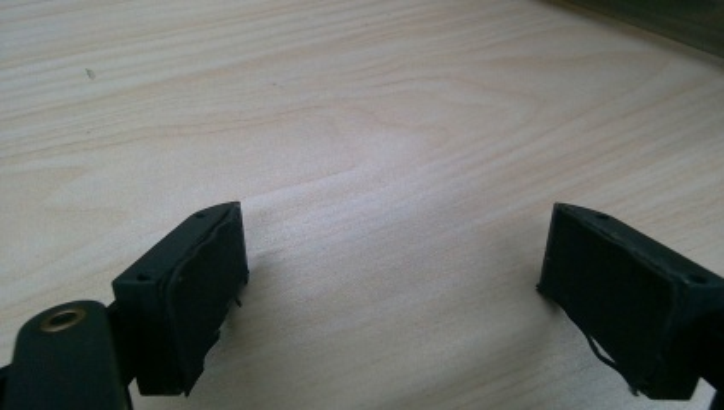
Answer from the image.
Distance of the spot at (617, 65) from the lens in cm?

14 cm

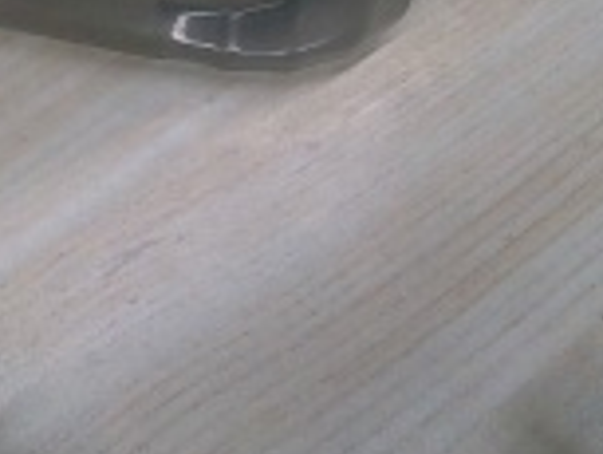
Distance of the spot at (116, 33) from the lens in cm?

14 cm

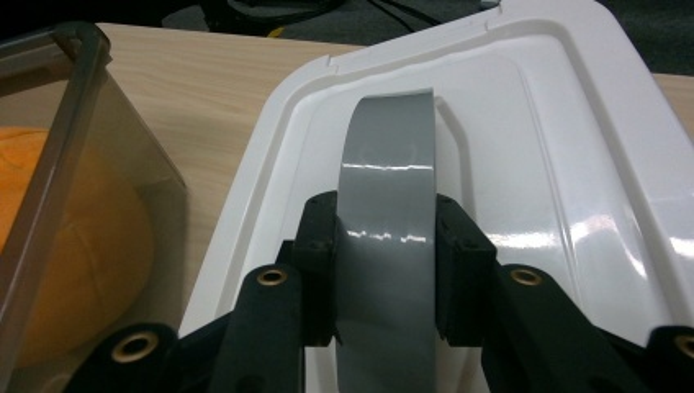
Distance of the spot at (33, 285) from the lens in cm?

12 cm

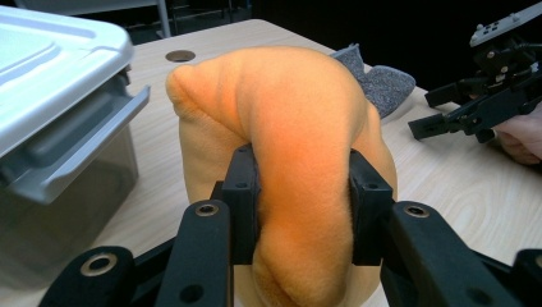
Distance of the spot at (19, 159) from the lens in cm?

13 cm

